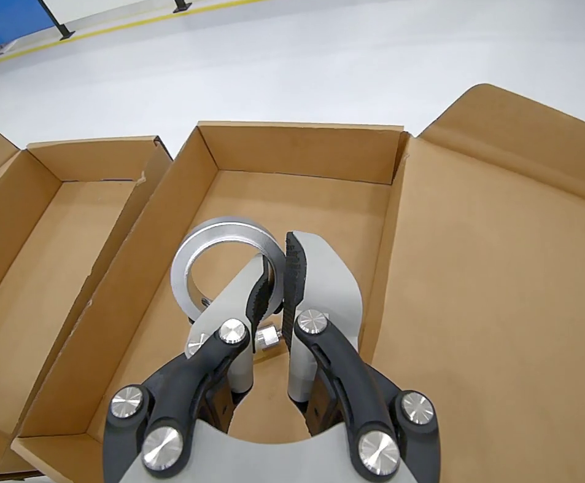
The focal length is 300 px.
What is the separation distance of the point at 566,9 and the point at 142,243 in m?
2.478

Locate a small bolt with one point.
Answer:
[269, 337]

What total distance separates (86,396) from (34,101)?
2.791 m

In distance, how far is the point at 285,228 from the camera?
0.989 ft

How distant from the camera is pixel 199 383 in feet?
0.237

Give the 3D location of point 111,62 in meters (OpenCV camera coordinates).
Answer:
(-1.345, -1.298, 2.102)

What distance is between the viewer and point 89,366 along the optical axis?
0.765 ft

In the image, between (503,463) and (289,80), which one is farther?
(289,80)

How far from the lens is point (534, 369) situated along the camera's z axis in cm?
18.6

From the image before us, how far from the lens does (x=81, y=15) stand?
8.306 ft

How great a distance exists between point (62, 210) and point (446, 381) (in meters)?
0.464

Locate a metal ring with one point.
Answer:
(224, 229)

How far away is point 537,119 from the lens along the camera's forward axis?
224 mm

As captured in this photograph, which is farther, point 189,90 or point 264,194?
point 189,90

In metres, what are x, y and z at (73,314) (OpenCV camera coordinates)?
(-0.182, 0.061, 0.230)

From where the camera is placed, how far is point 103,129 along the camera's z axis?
5.583 feet

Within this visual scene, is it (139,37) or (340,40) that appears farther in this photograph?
(139,37)

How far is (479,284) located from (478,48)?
5.961 feet

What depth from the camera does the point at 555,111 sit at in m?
0.217
